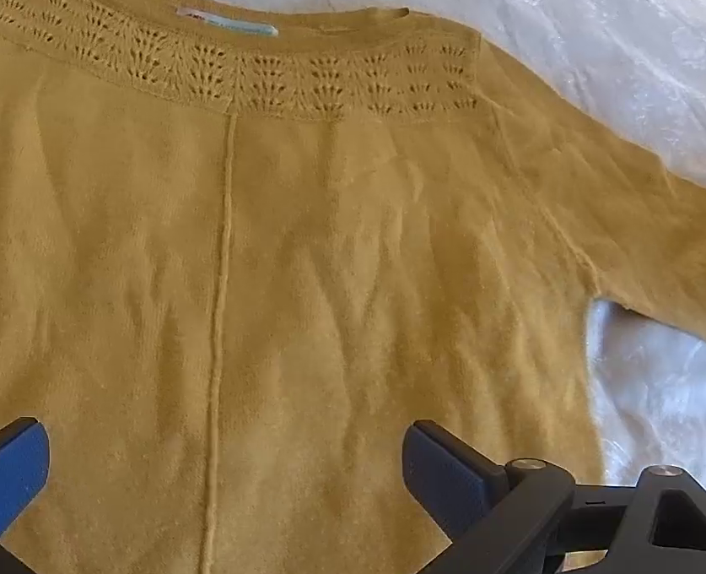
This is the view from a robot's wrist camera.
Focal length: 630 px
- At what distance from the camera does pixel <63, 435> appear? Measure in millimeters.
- 210 mm
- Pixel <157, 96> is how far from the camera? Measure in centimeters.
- 29.7 cm
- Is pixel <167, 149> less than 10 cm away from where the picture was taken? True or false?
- false
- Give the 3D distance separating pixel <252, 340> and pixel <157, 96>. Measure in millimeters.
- 139 mm
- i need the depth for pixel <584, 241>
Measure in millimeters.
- 360 mm
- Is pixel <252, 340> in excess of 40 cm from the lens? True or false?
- false
